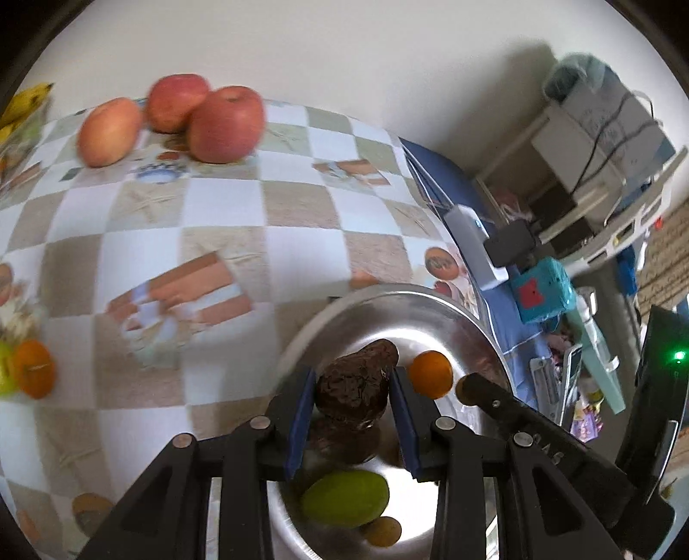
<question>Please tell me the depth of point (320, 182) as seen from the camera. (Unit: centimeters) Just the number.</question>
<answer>24.2</answer>
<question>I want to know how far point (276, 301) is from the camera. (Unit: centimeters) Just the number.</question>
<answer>17.4</answer>
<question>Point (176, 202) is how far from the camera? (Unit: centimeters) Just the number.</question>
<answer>16.3</answer>
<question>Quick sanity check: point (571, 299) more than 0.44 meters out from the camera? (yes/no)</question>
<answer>No.</answer>
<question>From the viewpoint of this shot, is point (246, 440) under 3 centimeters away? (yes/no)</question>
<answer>No.</answer>
